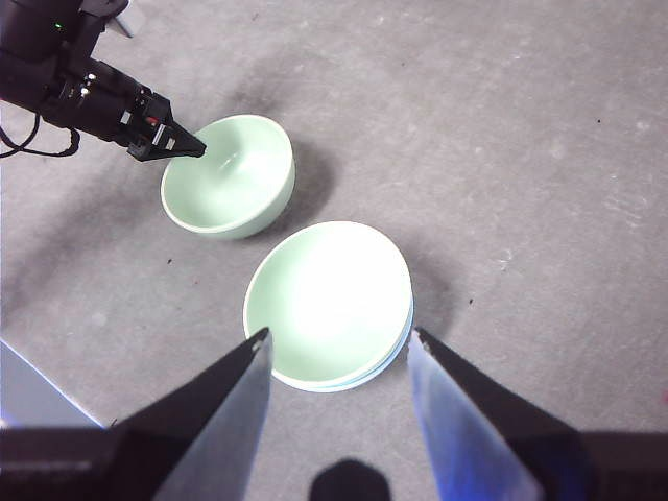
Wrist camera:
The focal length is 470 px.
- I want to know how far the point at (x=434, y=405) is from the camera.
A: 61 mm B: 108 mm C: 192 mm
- B
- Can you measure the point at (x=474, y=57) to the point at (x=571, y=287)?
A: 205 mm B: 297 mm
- B
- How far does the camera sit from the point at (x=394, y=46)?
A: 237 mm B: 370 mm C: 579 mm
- C
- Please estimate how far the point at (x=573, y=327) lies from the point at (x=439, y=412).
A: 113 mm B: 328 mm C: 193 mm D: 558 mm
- B
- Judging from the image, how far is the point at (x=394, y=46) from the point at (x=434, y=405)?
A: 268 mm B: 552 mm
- B
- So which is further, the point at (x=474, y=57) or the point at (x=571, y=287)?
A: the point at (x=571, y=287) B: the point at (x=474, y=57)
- B
